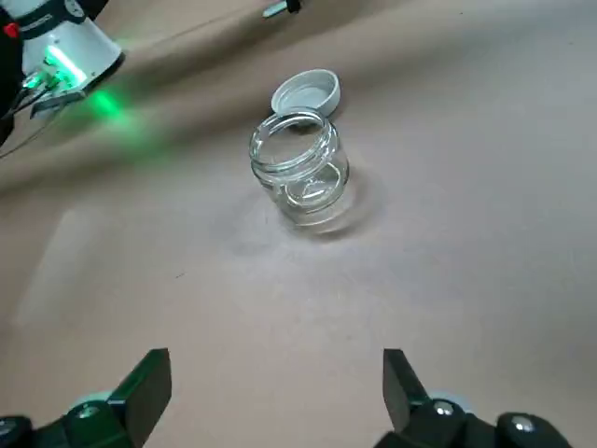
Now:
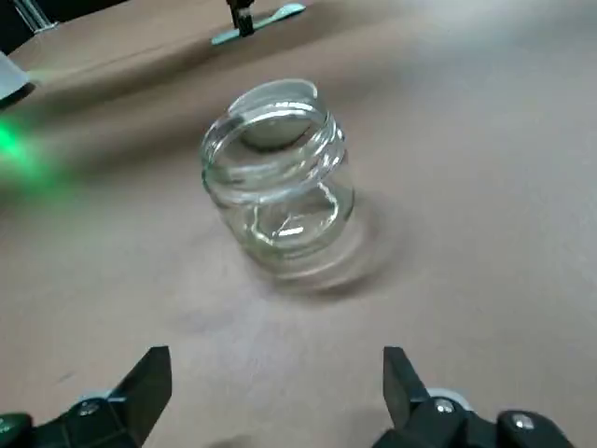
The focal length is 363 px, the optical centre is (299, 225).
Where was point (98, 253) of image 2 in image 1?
[190, 203]
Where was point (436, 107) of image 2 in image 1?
[427, 100]
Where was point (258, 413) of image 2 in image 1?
[282, 297]
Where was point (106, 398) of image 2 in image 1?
on the gripper
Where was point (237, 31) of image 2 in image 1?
[285, 4]
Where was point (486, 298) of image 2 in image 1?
[415, 243]
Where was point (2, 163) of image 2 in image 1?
[115, 131]
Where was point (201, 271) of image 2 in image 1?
[254, 218]
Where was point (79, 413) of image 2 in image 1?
on the gripper
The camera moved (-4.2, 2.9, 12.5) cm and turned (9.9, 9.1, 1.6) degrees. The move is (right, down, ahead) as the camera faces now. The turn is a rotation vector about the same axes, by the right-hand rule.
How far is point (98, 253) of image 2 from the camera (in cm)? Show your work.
Match in image 1: (190, 203)
Lens distortion: small
Without the rotation = (190, 203) rotated by (-9.9, -9.1, -1.6) degrees = (123, 271)
Disparity in x = 123 - 98 = 25 px
Pixels from centre = 123 - 299 = -176 px
Depth = (focal length × move right - pixels from centre × move ahead) / disparity = (363 × (-4.2) - (-176) × 12.5) / 25 = (-1524.6 - (-2200)) / 25 = 675.4 / 25 = 27.0 cm
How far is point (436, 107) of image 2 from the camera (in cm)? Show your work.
Match in image 1: (427, 100)
Lens distortion: small
Without the rotation = (427, 100) rotated by (-9.9, -9.1, -1.6) degrees = (359, 168)
Disparity in x = 359 - 436 = -77 px
Pixels from centre = 359 - 299 = 60 px
Depth = (focal length × move right - pixels from centre × move ahead) / disparity = (363 × (-4.2) - 60 × 12.5) / (-77) = (-1524.6 - 750) / (-77) = -2274.6 / (-77) = 29.5 cm
